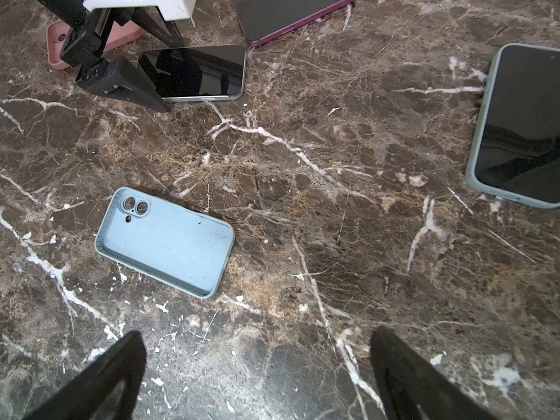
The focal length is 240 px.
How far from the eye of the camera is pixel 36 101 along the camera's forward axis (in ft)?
1.004

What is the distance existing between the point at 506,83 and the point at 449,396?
302 mm

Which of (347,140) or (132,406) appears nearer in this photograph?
(132,406)

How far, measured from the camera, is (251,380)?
0.694 feet

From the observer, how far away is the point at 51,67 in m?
0.319

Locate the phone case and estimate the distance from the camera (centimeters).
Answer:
(166, 242), 24.4 centimeters

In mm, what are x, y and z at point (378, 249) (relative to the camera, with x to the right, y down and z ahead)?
(91, 35, 231)

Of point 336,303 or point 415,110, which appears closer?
point 336,303

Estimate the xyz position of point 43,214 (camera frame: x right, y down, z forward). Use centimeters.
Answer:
(-29.3, 0.5, 26.5)

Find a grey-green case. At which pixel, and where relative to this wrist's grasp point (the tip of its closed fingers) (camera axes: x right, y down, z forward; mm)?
(530, 123), offset (240, -125, 145)

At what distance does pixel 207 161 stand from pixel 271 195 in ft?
0.281

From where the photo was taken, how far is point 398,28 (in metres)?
0.286

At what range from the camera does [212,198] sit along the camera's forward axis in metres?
0.254

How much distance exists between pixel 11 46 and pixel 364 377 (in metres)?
0.643

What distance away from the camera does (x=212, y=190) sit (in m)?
0.256

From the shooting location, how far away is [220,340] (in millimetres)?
221

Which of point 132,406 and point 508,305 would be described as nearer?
point 132,406

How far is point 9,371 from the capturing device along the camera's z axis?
226mm

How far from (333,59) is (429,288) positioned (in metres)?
0.249
